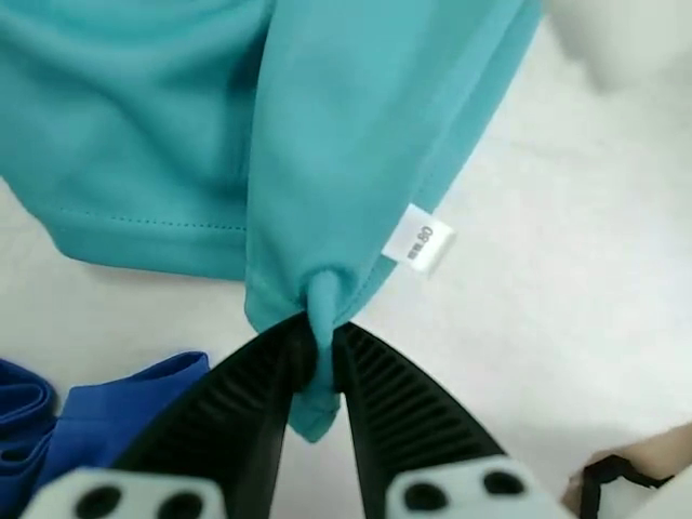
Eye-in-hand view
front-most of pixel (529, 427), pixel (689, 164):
pixel (689, 164)
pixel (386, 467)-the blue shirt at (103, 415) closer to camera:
pixel (386, 467)
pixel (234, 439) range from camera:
8.7 cm
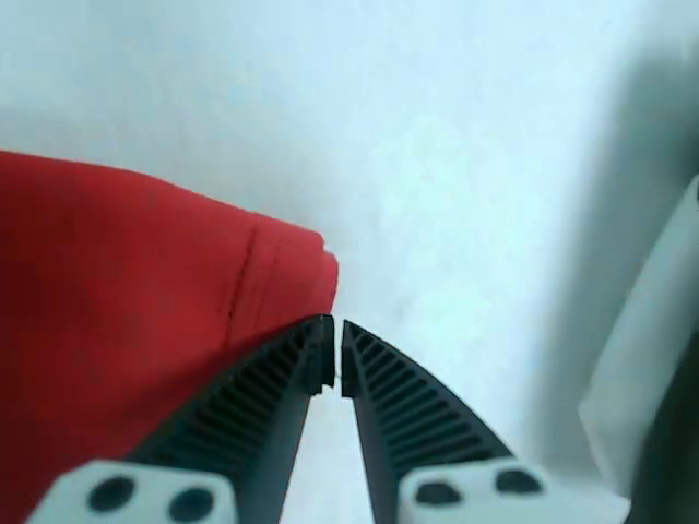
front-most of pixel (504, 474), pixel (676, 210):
pixel (504, 474)
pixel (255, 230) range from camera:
13.1 cm
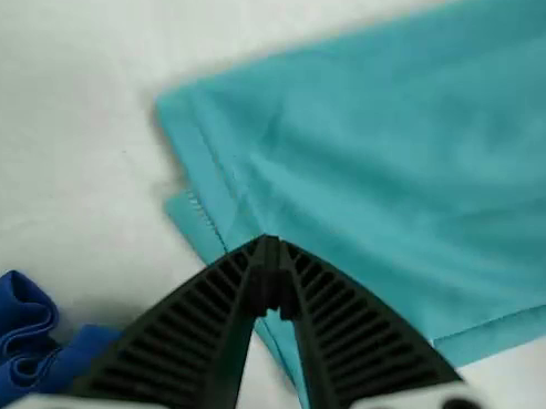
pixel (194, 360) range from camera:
8.9 cm
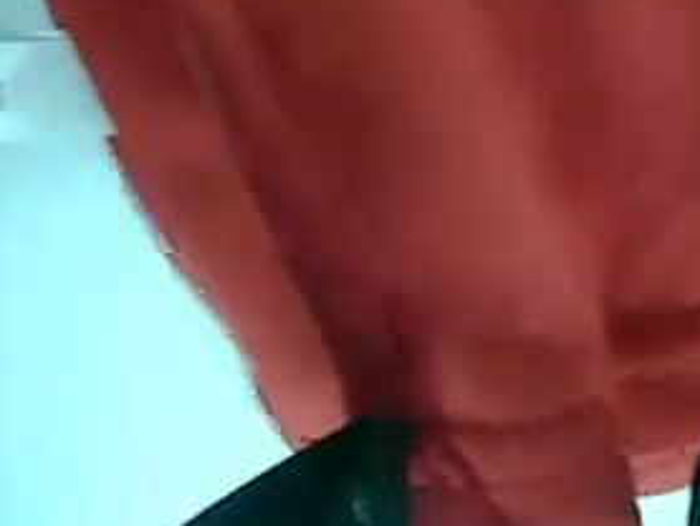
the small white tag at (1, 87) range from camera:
16.6 cm
